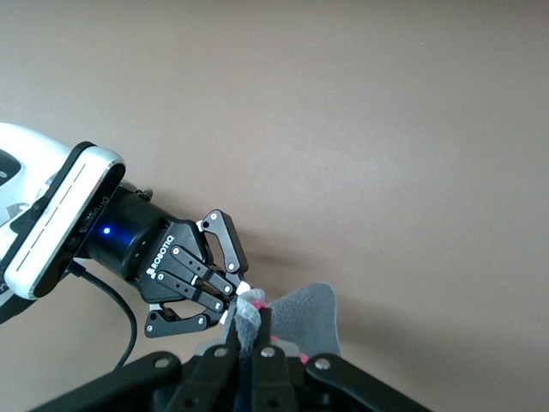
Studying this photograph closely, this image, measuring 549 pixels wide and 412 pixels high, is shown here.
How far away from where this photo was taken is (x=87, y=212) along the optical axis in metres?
0.221

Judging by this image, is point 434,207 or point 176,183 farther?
point 176,183

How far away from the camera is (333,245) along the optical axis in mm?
463

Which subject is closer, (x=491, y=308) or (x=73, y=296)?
(x=491, y=308)

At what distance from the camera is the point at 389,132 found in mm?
450

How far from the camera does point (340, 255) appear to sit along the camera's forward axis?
0.459 metres

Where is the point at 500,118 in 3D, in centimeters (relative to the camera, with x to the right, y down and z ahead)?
(28.0, -11.2, 41.1)

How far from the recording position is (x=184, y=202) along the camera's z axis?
0.540 m

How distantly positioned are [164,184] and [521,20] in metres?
0.549

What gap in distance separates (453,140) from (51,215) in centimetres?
44.0

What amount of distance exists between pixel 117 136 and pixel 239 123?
0.787 feet

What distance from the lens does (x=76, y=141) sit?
0.621 m

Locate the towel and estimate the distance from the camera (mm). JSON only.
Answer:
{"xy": [301, 312], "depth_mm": 147}

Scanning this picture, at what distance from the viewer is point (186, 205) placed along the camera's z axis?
53.8cm

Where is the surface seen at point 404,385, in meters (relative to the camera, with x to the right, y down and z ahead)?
(0.164, 0.230, 0.423)

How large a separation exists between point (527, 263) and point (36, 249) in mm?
488

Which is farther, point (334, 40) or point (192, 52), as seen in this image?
point (192, 52)

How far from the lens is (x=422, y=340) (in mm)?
421
